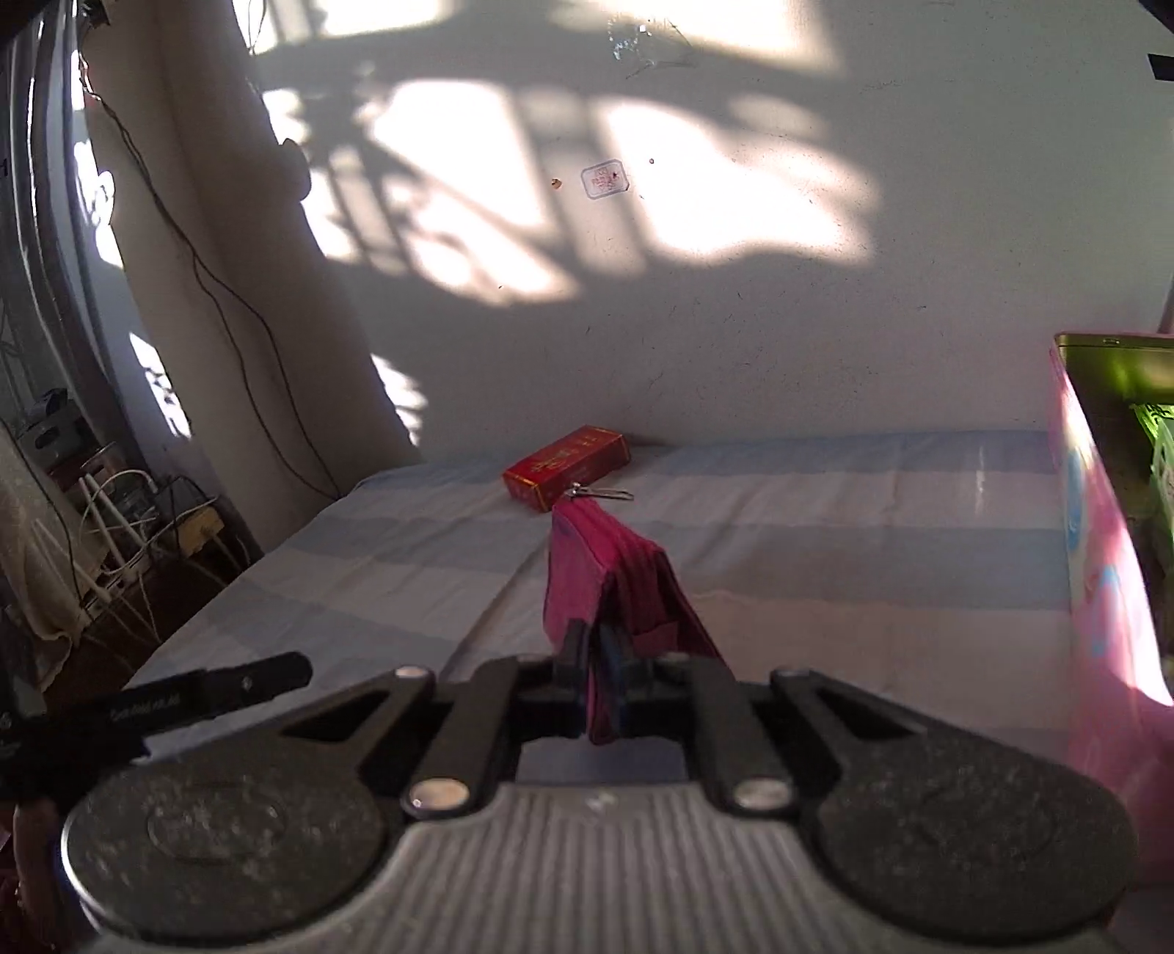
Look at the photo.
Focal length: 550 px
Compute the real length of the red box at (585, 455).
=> Around 96 mm
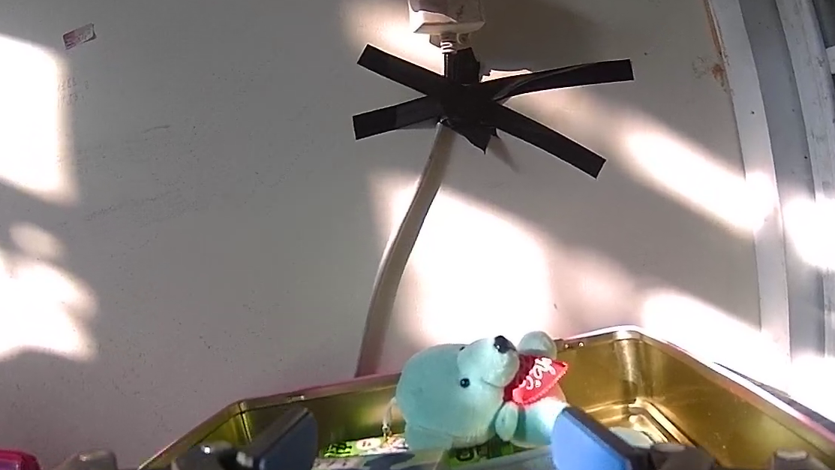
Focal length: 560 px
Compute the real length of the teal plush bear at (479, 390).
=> Around 102 mm
